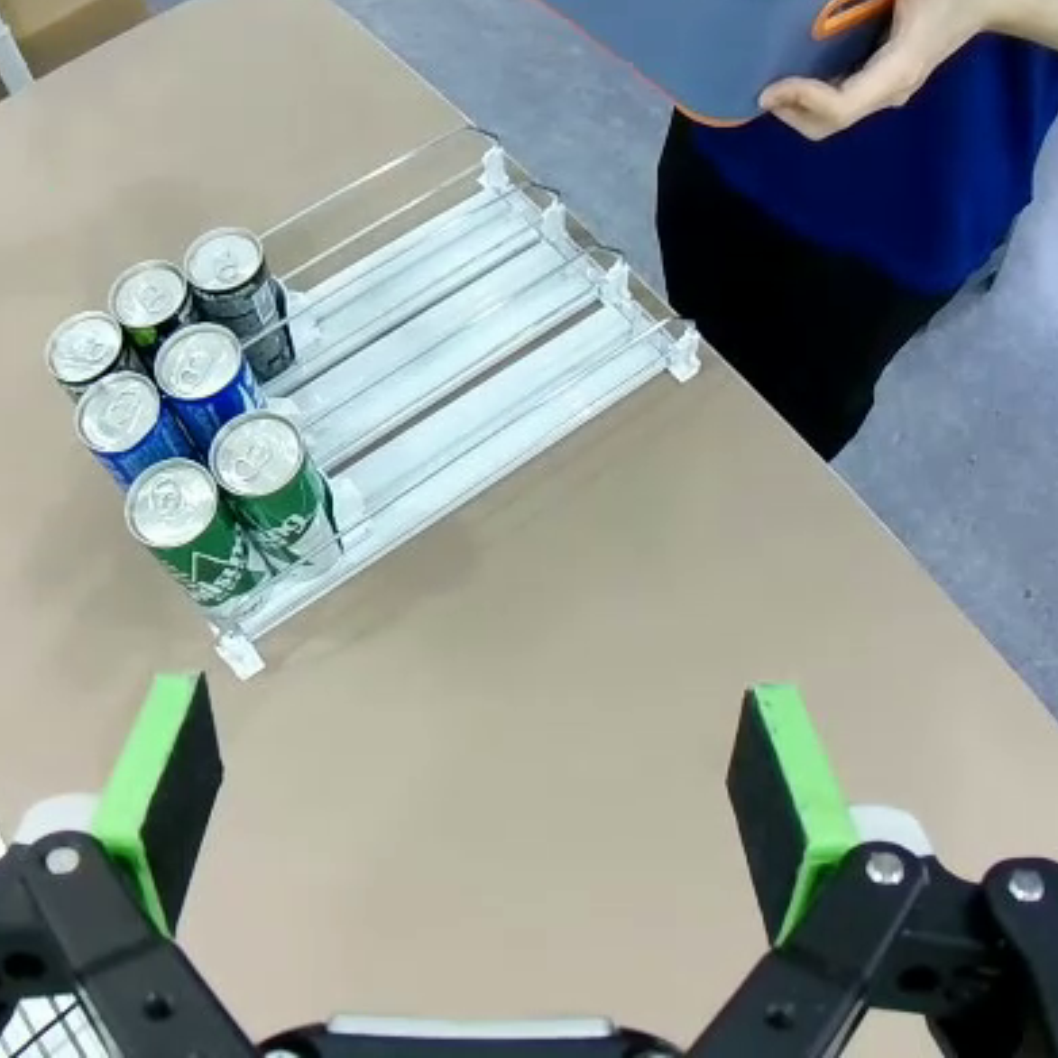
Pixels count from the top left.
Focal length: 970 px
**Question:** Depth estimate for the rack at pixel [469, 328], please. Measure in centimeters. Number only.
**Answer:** 70.2

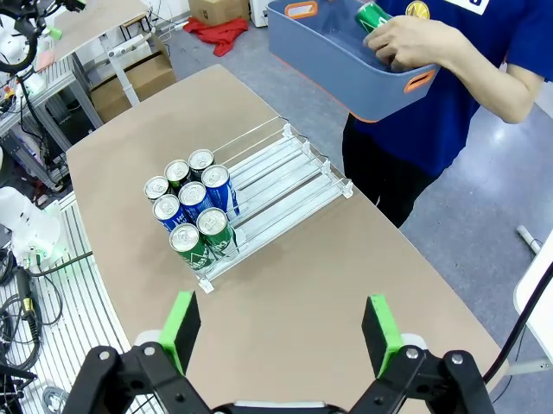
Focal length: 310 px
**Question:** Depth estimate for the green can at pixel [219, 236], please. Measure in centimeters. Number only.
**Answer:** 51.3

